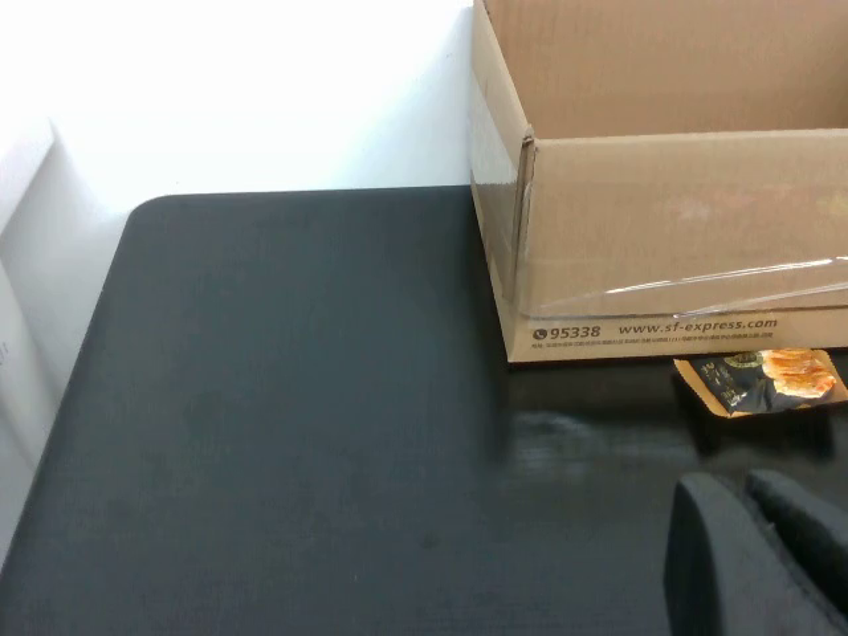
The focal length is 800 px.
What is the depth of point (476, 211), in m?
0.62
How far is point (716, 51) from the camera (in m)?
0.58
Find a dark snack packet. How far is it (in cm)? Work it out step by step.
Pixel: (773, 380)
Opposite edges: (695, 389), (838, 374)
Size in the image = sqrt((838 - 695)^2 + (389 - 374)^2) = 144 px
Physical size ≈ 7.8 cm
Depth = focal length * physical size / size in the image = 800 * 7.8 / 144 = 43.3 cm
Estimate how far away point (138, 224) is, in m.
0.61
